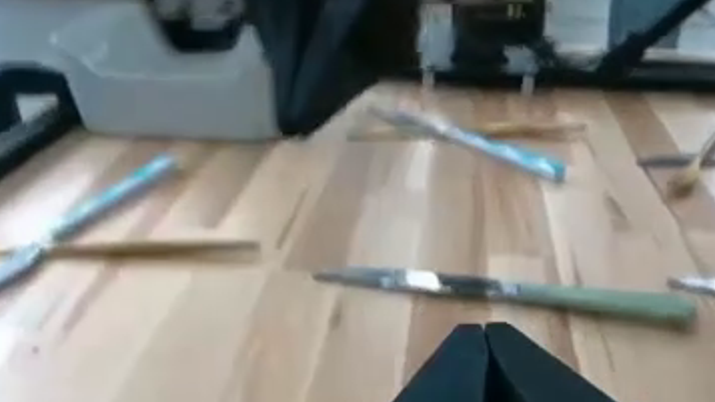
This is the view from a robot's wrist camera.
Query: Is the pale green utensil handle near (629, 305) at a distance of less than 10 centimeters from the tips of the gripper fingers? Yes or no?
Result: no
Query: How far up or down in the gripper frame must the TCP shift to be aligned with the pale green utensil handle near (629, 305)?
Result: down by 10.0 centimeters
